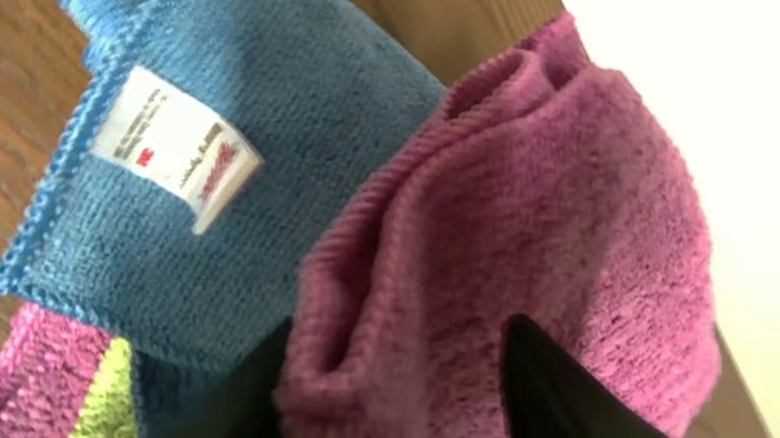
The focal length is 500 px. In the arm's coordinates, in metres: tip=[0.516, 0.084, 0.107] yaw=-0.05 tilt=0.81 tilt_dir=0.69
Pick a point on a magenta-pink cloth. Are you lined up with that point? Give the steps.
Magenta-pink cloth: pixel (30, 397)
Going straight down, the gripper lands at: (207, 264)
Offset right in the picture ~ -0.053 m
Offset up in the picture ~ -0.022 m
Picture right, in the arm's axes = (cos(yaw), sin(yaw)) = (cos(-0.05), sin(-0.05)) = (0.999, -0.050)
Picture up, in the arm's axes = (-sin(yaw), cos(yaw)) = (0.050, 0.999)
Move = offset right * picture right + offset up * picture up = -0.053 * (0.999, -0.050) + (-0.022) * (0.050, 0.999) = (-0.054, -0.019) m
New position = tip + move = (0.516, 0.084) + (-0.054, -0.019) = (0.462, 0.065) m
Distance to move = sqrt((-0.054)**2 + (-0.019)**2) = 0.057 m
Lined up (within 0.02 m)? 0.057 >= 0.02, so no
